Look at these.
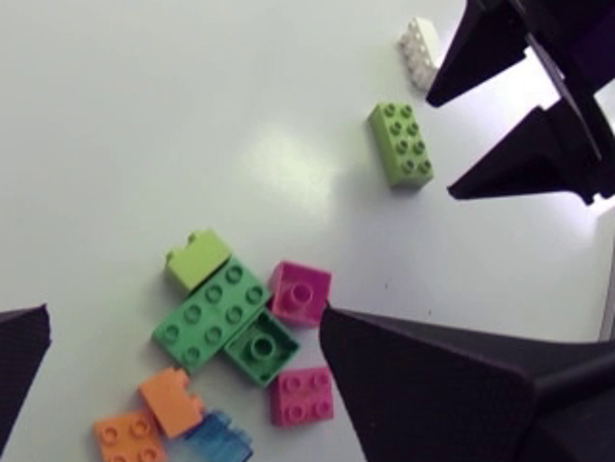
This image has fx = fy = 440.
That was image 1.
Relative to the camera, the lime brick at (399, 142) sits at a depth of 30.8 centimeters.
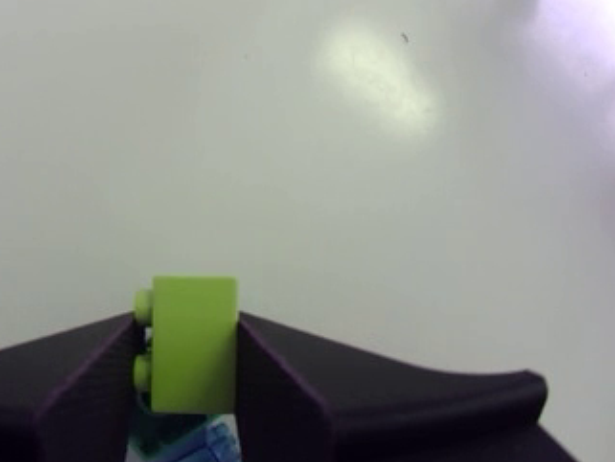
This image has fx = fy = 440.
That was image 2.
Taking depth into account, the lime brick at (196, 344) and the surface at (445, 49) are 17.2 centimeters apart.
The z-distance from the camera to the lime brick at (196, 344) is 9.7 centimeters.
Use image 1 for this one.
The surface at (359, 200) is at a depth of 30.7 centimeters.
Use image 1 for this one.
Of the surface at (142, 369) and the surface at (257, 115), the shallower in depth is the surface at (142, 369).
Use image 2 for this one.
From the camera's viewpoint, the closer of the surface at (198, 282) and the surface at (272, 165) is the surface at (198, 282).
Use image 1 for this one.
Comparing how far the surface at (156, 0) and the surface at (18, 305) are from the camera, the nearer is the surface at (18, 305).
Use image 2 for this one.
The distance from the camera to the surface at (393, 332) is 15.8 centimeters.
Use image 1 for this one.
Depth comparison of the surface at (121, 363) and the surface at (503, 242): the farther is the surface at (503, 242).
